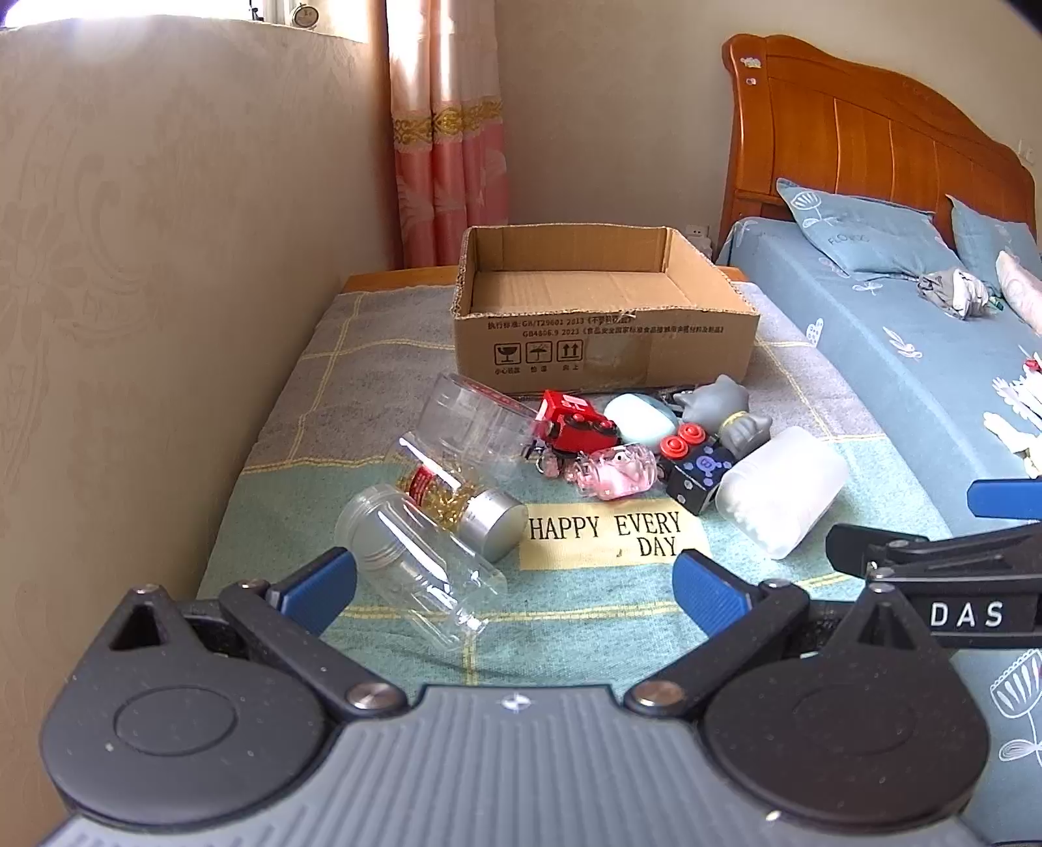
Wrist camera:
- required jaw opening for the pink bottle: 3.3cm
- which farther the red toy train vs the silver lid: The red toy train
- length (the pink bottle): 5.4cm
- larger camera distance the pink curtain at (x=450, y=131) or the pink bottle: The pink curtain
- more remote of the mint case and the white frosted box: The mint case
